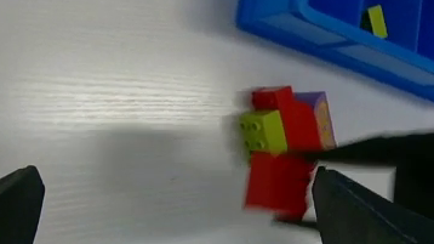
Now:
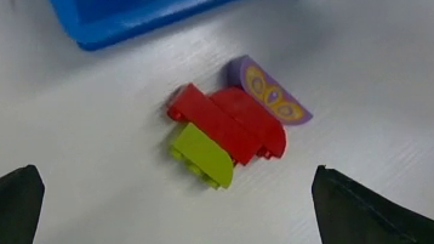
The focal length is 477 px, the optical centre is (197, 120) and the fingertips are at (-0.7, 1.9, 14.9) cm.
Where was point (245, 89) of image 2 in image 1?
[314, 112]
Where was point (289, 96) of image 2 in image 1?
[332, 135]
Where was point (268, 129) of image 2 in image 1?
[314, 145]
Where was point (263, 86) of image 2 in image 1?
[324, 118]
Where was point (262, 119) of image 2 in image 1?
[314, 137]
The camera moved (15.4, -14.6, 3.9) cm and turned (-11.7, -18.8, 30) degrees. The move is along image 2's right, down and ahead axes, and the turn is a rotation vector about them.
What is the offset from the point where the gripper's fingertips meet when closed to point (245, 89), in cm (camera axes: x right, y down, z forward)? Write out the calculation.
In image 1: (314, 112)
Lens distortion: small
Without the rotation = (314, 112) rotated by (11.7, 18.8, -30) degrees = (450, -107)
Parallax in x = 450 - 245 = 205 px
Pixels from centre = 450 - 197 = 253 px
Depth = (focal length * move right - pixels from centre * move ahead) / parallax = (477 * 15.4 - 253 * 3.9) / 205 = (7345.8 - 986.7) / 205 = 6359.1 / 205 = 31.0 cm
Right of the camera = (x - centre x) * depth / focal length = (245 - 197) * 31.0 / 477 = 3.1 cm
Down from the camera = (y - centre y) * depth / focal length = (89 - 120) * 31.0 / 477 = -2.0 cm
From the fingertips = (right, down, depth) - fingertips = (3.1, -2.0, 31.0) - (-0.7, 1.9, 14.9) = (3.8, -3.9, 16.1) cm
Would closing now pinch that exact spot? no
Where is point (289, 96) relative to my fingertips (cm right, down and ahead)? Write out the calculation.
In image 1: (332, 135)
Lens distortion: small
Without the rotation = (332, 135) rotated by (11.7, 18.8, -30) degrees = (485, -96)
Parallax in x = 485 - 289 = 196 px
Pixels from centre = 485 - 197 = 288 px
Depth = (focal length * move right - pixels from centre * move ahead) / parallax = (477 * 15.4 - 288 * 3.9) / 196 = (7345.8 - 1123.2) / 196 = 6222.6 / 196 = 31.7 cm
Right of the camera = (x - centre x) * depth / focal length = (289 - 197) * 31.7 / 477 = 6.1 cm
Down from the camera = (y - centre y) * depth / focal length = (96 - 120) * 31.7 / 477 = -1.6 cm
From the fingertips = (right, down, depth) - fingertips = (6.1, -1.6, 31.7) - (-0.7, 1.9, 14.9) = (6.8, -3.5, 16.8) cm
Would closing now pinch that exact spot? no
